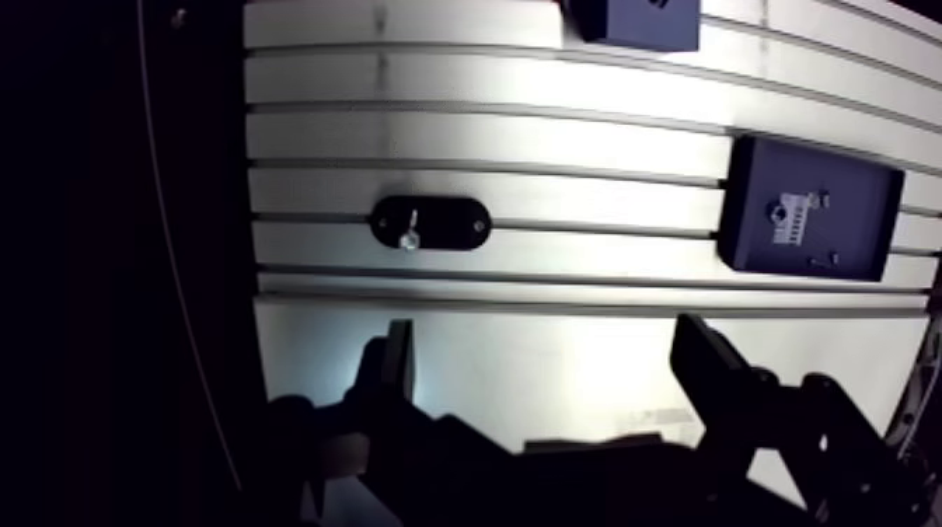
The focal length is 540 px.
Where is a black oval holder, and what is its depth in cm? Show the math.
Position in the image: (432, 224)
Endpoints: (367, 220), (491, 224)
Size in the image = sqrt((491 - 367)^2 + (224 - 220)^2) = 124 px
Actual size ≈ 10.6 cm
Distance = focal length * actual size / size in the image = 540 * 10.6 / 124 = 46.2 cm
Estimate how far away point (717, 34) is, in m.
0.40
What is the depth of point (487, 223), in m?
0.46
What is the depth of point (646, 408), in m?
0.52
